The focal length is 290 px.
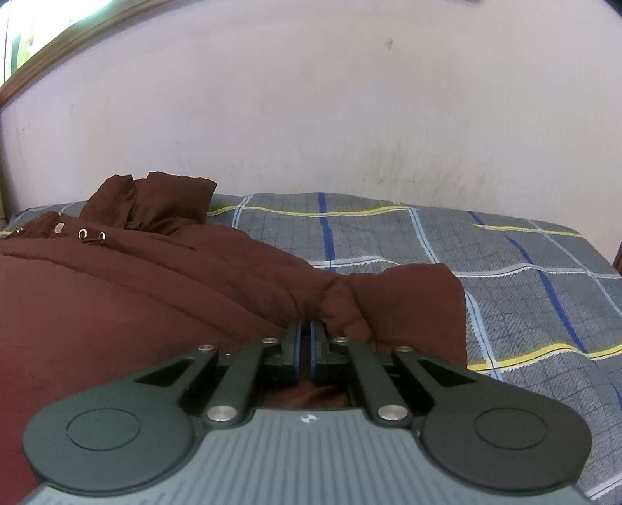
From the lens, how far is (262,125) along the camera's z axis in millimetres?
371

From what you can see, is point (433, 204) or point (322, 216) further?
point (433, 204)

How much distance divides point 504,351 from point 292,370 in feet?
0.53

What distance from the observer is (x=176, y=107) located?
35.9 cm

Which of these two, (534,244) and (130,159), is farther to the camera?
(130,159)

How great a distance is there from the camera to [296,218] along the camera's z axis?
1.088 ft

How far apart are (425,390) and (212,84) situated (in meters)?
0.43

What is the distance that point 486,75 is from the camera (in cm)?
29.1

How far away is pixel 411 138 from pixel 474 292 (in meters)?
0.25

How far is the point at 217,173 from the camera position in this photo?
0.41m

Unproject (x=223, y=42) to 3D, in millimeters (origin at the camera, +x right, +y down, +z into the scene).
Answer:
(-125, -306, 304)

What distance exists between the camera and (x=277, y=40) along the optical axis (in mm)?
303

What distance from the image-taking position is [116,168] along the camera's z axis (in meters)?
0.41

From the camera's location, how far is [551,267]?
23.4cm

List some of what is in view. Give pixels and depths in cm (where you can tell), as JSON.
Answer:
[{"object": "grey plaid bedsheet", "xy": [505, 295], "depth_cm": 20.5}, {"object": "dark maroon padded jacket", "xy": [128, 295]}, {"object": "pale pink wall", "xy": [311, 116], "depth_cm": 36.0}]

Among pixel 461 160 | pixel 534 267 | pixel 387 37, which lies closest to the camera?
pixel 534 267

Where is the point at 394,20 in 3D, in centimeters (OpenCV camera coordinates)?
(10.6, -31.7, 27.1)

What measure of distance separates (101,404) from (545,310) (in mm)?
279
